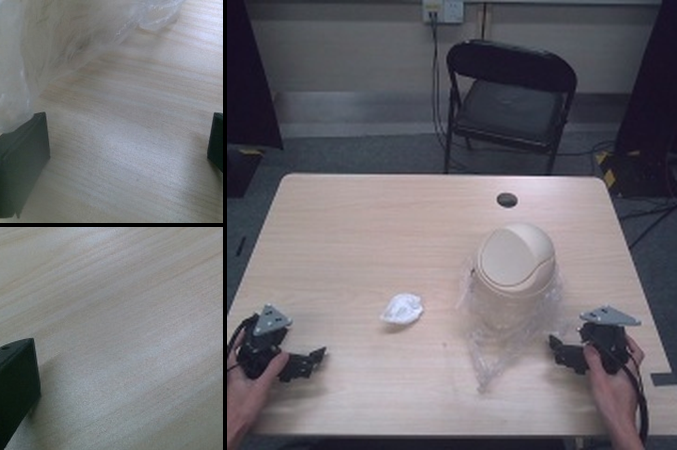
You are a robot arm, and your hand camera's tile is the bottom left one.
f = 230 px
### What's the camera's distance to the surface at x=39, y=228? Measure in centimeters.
14.2 centimeters

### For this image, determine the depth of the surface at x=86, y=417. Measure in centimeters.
9.6 centimeters

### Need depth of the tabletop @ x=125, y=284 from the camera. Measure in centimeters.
12.1 centimeters

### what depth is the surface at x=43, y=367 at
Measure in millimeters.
107 millimeters

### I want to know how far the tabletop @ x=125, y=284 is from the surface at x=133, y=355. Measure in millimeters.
40 millimeters

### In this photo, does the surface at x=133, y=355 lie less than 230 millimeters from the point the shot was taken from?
yes

